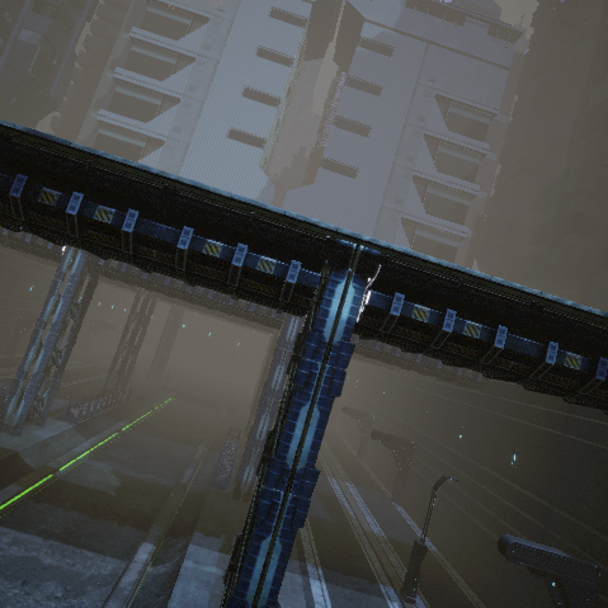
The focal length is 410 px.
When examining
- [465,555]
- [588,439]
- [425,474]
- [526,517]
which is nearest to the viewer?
[588,439]

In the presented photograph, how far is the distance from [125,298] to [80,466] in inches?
1995

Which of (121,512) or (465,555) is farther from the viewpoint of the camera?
(465,555)

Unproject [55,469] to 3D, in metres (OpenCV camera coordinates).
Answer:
(-13.07, 8.63, 21.16)

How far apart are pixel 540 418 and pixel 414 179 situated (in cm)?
3994

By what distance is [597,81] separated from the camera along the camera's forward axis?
4908 centimetres

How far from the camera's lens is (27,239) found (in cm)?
2337

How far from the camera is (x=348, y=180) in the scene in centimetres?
5218

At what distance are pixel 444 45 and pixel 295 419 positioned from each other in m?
62.8

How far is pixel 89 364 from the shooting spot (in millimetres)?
50217

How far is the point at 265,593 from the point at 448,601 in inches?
603

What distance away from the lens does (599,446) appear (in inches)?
663

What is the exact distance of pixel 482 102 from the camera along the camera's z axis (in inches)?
2171

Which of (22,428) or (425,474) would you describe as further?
(425,474)

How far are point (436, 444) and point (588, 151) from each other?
38.9 m

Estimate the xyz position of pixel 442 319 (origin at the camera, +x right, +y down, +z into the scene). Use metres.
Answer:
(3.37, 0.36, 10.05)

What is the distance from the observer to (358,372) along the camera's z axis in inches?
2256

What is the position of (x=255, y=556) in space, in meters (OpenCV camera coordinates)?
(-1.08, 5.57, 9.10)

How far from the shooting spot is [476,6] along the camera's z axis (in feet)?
196

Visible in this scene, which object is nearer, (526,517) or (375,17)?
(526,517)

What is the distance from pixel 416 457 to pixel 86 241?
2969 cm

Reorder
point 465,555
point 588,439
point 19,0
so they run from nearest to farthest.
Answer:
point 588,439 → point 465,555 → point 19,0

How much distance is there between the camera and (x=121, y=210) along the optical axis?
994cm
